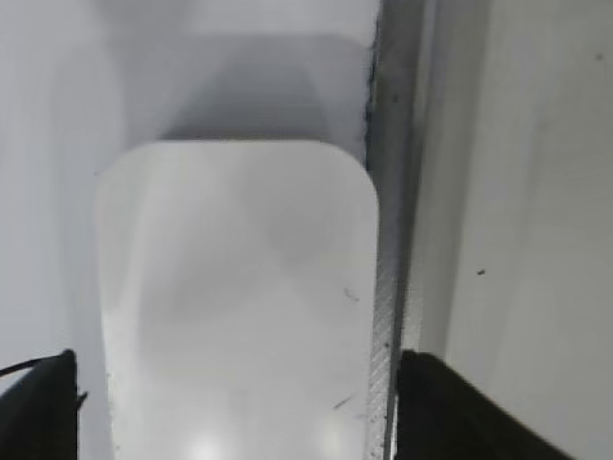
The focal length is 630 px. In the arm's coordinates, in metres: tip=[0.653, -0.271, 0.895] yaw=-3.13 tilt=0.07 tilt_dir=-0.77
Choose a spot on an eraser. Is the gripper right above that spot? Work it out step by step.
Eraser: at (238, 405)
Spot straight below the gripper: (237, 336)
Error right in the picture ≈ 0.001 m
Error up in the picture ≈ -0.018 m
Picture right, in the arm's axes = (cos(yaw), sin(yaw)) = (cos(-3.13), sin(-3.13)) = (-1.000, -0.012)
Picture up, in the arm's axes = (-sin(yaw), cos(yaw)) = (0.012, -1.000)
Move = error right * picture right + error up * picture up = 0.001 * (-1.000, -0.012) + (-0.018) * (0.012, -1.000) = (-0.001, 0.018) m
Target = tip + move = (0.653, -0.271) + (-0.001, 0.018) = (0.652, -0.253) m
Distance to move = sqrt((-0.001)^2 + 0.018^2) = 0.018 m
Lined up (within 0.02 m)? 0.018 < 0.02, so yes
